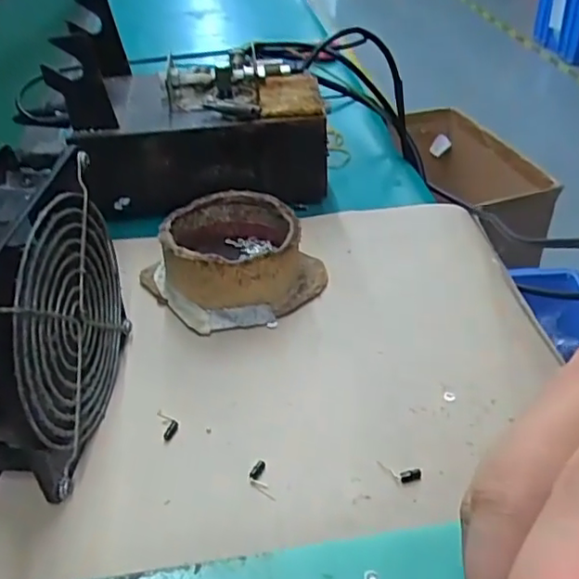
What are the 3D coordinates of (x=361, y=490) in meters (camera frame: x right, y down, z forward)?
(0.032, 0.089, 0.273)

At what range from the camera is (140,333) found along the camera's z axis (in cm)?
35.9

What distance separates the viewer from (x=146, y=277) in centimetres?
39.4

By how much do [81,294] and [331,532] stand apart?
0.502 ft

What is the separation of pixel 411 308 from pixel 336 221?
0.099m

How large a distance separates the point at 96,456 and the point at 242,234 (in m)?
0.183

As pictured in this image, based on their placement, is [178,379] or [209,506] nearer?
[209,506]

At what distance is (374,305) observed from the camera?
1.230 feet

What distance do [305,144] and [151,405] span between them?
0.215 m

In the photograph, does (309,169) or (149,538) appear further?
(309,169)

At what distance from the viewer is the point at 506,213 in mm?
1192

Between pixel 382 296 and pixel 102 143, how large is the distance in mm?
219

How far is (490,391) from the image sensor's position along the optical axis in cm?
31.3

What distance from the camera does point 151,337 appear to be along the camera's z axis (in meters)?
0.357

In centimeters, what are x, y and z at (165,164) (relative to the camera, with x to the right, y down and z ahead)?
(-8.8, -8.8, 43.5)

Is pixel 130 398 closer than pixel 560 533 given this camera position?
No

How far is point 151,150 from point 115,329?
158 mm

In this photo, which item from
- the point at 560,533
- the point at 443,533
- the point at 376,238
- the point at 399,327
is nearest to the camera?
the point at 560,533

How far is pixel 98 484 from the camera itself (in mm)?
282

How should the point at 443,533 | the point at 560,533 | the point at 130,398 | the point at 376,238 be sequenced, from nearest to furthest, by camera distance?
the point at 560,533, the point at 443,533, the point at 130,398, the point at 376,238

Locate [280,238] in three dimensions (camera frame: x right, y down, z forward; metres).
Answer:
(-0.006, -0.035, 0.412)

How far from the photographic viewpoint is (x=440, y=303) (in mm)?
373

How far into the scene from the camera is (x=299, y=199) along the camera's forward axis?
1.501ft
